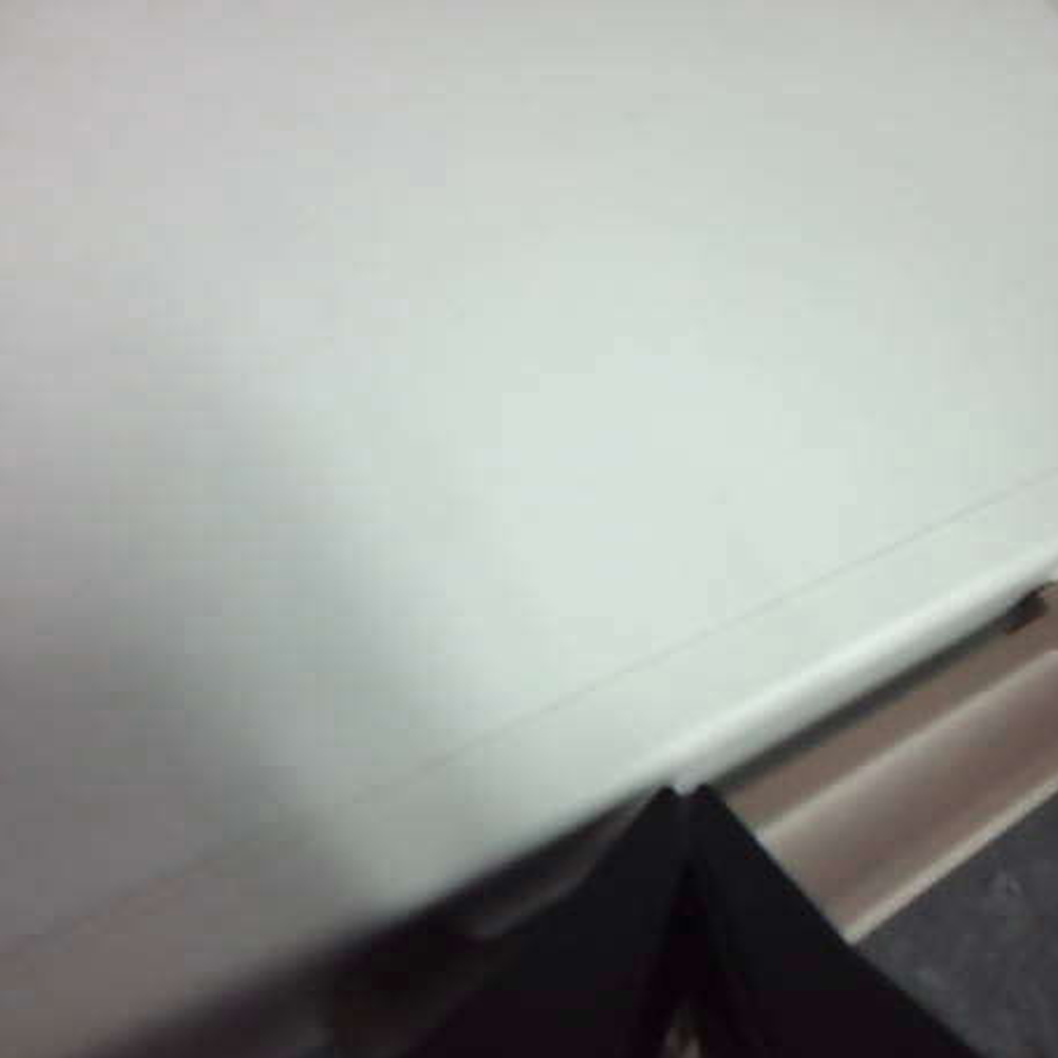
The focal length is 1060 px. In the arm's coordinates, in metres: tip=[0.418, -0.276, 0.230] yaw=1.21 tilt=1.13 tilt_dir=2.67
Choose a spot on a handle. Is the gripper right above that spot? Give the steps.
Handle: at (975, 748)
Where the gripper would land: (697, 816)
Gap right in the image ~ 0.041 m
Gap up in the image ~ 0.019 m
Image right, in the arm's axes = (cos(yaw), sin(yaw)) = (cos(1.21), sin(1.21)) = (0.353, 0.936)
Image up, in the arm's axes = (-sin(yaw), cos(yaw)) = (-0.936, 0.353)
Move = gap right * image right + gap up * image up = 0.041 * (0.353, 0.936) + 0.019 * (-0.936, 0.353) = (-0.003, 0.045) m
Target = tip + move = (0.418, -0.276) + (-0.003, 0.045) = (0.415, -0.231) m
Distance to move = sqrt((-0.003)**2 + 0.045**2) = 0.045 m
Lined up (within 0.02 m)? 0.045 >= 0.02, so no
